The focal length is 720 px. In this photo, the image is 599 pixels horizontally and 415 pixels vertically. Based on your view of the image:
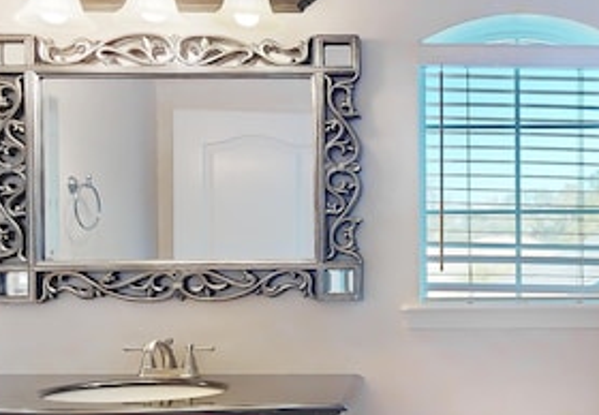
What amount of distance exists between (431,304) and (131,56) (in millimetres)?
1098

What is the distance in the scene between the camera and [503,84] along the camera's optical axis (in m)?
2.09

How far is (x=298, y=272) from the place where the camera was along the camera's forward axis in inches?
82.3

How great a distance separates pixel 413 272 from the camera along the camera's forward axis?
6.76ft

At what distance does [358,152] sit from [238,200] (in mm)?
367

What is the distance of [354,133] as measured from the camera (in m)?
2.09

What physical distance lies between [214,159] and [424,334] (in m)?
0.78

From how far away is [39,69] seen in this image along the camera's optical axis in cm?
225

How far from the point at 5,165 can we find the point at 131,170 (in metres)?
0.34

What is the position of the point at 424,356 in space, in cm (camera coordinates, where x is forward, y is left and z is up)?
(203, -36, -43)

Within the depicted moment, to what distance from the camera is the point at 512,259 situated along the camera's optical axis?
2.04 meters

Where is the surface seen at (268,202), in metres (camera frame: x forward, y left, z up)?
(2.13, 0.08, 0.01)

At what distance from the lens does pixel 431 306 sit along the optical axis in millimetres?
2020

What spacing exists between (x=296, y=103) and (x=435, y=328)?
76 centimetres

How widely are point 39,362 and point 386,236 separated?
1057 millimetres

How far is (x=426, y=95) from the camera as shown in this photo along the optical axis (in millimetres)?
2112

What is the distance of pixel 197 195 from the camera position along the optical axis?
7.08ft

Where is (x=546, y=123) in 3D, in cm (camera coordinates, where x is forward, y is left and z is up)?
(206, -73, 25)
